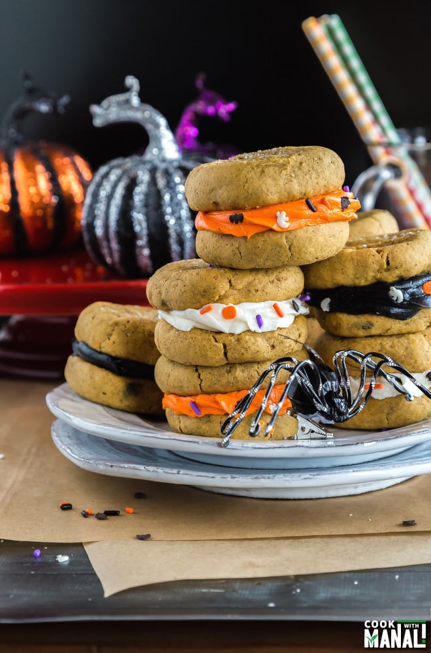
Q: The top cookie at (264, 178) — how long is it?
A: 6.0cm
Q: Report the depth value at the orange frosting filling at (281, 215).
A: 43.8cm
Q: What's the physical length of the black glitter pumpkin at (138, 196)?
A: 11.1cm
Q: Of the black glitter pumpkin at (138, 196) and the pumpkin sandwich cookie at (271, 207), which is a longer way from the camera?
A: the black glitter pumpkin
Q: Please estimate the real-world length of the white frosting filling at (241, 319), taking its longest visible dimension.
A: 5.7cm
